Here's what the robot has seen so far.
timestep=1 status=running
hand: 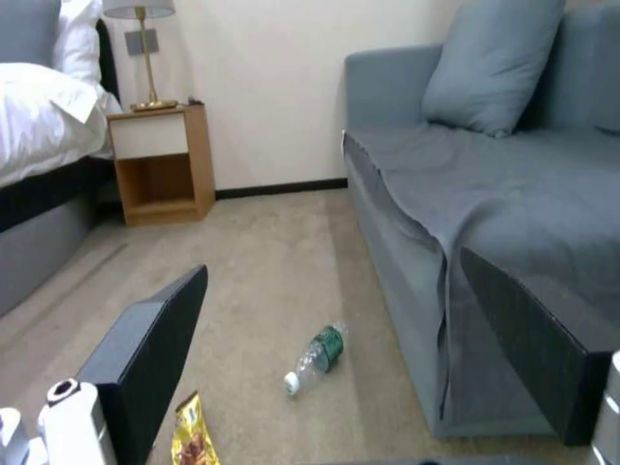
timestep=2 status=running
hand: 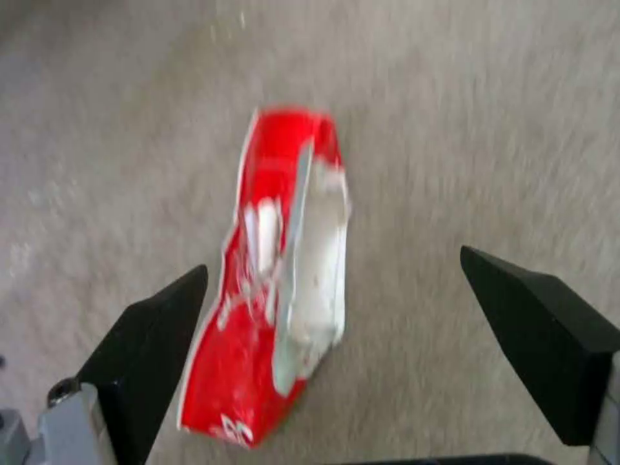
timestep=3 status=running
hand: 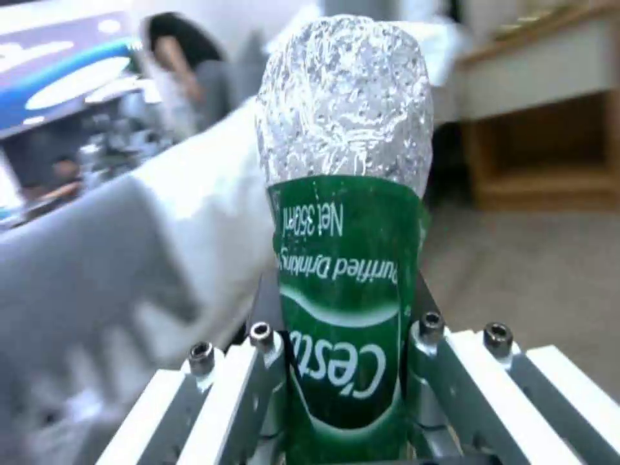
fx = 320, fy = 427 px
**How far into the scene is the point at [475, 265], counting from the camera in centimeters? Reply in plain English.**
I'd say 97.7cm.

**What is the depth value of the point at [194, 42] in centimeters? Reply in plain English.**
The depth is 195.9cm.

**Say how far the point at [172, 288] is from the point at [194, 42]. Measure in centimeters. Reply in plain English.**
About 176.8cm, straight-line.

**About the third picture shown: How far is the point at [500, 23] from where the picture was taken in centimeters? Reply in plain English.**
The point at [500, 23] sits about 121.6cm away.

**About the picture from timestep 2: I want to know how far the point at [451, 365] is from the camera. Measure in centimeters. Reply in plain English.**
I'd estimate 19.5cm.

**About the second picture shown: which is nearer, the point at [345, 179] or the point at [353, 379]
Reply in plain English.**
The point at [353, 379].

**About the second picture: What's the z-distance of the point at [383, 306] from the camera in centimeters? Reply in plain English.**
It's 20.8cm away.

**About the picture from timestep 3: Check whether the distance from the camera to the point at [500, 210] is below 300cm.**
Yep

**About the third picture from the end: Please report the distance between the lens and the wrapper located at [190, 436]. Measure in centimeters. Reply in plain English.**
Roughly 58.6cm from the viewpoint.

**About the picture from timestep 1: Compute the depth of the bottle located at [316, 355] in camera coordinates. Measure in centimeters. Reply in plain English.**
The depth is 69.6cm.

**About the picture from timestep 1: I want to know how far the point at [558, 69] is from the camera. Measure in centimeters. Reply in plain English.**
The depth is 103.8cm.

